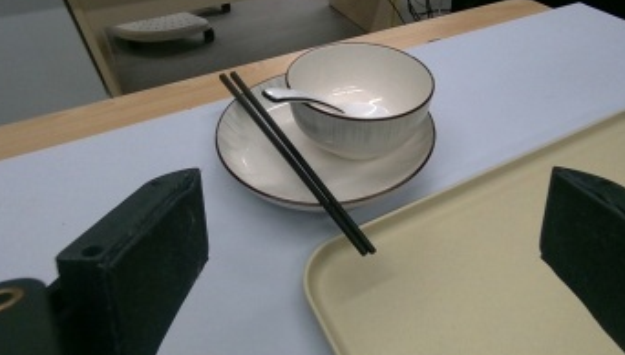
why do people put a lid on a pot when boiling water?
the lid keeps the heat in so the water boils faster.
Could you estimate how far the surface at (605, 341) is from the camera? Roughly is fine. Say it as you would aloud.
Two hundred twenty-three millimetres
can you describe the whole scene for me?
a cream bowl with a dark rim sits on a matching plate, with a spoon in the bowl and a pair of black chopsticks laid across the plate. a beige tray is next to them on a pale table top with a wooden edge. two dark gripper fingers poke in from the sides, and there's a grey floor in the background.
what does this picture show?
it shows a robot gripper's view of a table with a bowl, plate, spoon and black chopsticks beside a beige tray.
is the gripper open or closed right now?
it's open, with its two fingers wide apart.
